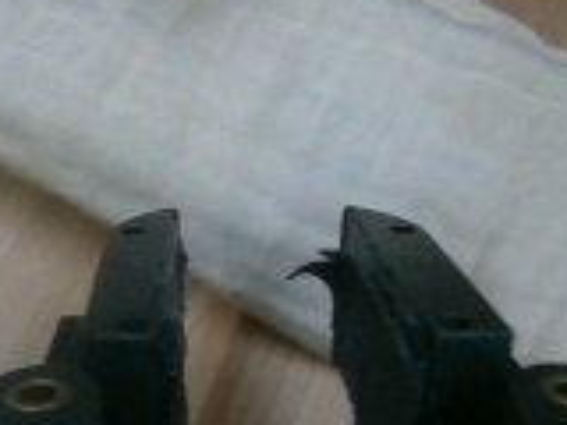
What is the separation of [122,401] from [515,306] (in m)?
0.076

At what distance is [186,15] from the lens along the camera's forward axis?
0.142 m

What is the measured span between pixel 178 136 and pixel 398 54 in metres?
0.043

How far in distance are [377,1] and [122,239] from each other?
7.8cm

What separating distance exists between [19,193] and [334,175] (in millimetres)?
55

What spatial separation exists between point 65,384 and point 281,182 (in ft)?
0.194

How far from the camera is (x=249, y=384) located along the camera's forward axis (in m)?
0.126

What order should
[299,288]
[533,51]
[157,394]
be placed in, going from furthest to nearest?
1. [533,51]
2. [299,288]
3. [157,394]

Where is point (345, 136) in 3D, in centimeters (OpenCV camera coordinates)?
(1.0, -1.2, 12.8)

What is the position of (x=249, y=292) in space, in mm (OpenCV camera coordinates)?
(-6, 13, 121)

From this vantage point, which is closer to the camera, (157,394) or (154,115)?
(157,394)

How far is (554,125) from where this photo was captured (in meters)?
0.138

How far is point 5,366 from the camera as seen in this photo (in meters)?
0.120

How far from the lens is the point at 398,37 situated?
0.144m

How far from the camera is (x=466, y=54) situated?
0.475ft

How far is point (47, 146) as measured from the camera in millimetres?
132

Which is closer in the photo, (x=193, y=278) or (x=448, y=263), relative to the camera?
(x=448, y=263)

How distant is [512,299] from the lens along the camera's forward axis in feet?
0.415

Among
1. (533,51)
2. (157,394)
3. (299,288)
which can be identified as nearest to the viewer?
(157,394)

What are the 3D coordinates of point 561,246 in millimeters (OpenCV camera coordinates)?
(43, 6, 126)

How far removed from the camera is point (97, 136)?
0.128 meters

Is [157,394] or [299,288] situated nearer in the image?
[157,394]
